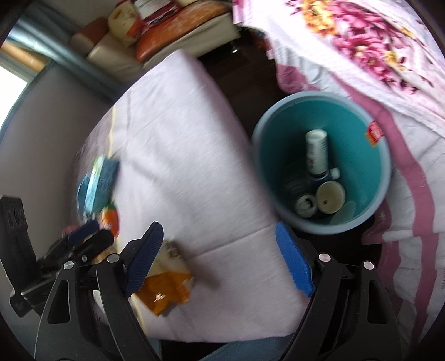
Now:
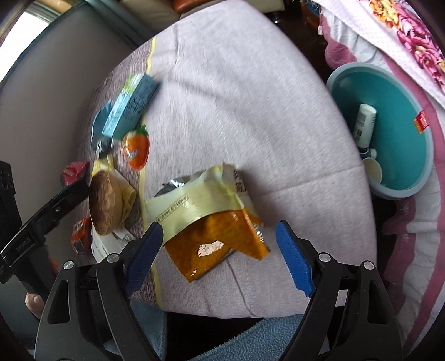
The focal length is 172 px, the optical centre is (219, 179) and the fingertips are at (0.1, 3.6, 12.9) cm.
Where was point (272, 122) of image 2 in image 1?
[191, 199]
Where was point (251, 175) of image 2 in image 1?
[180, 244]
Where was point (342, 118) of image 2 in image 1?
[250, 183]
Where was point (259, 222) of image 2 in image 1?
[188, 278]
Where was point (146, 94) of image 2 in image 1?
[110, 174]
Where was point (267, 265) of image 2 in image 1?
[202, 306]
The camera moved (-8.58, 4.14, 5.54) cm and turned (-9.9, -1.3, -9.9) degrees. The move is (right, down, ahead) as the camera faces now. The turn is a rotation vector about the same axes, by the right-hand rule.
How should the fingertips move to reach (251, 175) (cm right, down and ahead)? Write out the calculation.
Match in image 1: (180, 244)
Lens distortion: small
Without the rotation = (180, 244) rotated by (9.9, 1.3, 9.9) degrees = (178, 205)
Parallax in x = 178 − 251 = -73 px
Pixels from centre = 178 − 219 = -41 px
Depth = (focal length × move right − pixels from centre × move ahead) ÷ parallax = (172 × (-8.58) − (-41) × 5.54) ÷ (-73) = (-1475.76 − (-227.14)) ÷ (-73) = -1248.62 ÷ (-73) = 17.1 cm
Right of the camera = (x − centre x) × depth ÷ focal length = (251 − 219) × 17.1 ÷ 172 = 3.2 cm
Down from the camera = (y − centre y) × depth ÷ focal length = (175 − 179) × 17.1 ÷ 172 = -0.4 cm
From the fingertips = (right, down, depth) − fingertips = (3.2, -0.4, 17.1) − (0.1, 3.6, 12.9) = (3.1, -4.0, 4.2) cm
Would closing now pinch that exact spot? no
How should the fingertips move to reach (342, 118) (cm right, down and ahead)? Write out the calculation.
Match in image 1: (250, 183)
Lens distortion: too large to triangulate
Estimated depth ≈ 13.7 cm
Right of the camera ≈ 12.9 cm
Down from the camera ≈ -6.4 cm
From the fingertips = (right, down, depth) − fingertips = (12.9, -6.4, 13.7) − (0.1, 3.6, 12.9) = (12.8, -10.0, 0.8) cm
Would closing now pinch that exact spot? no
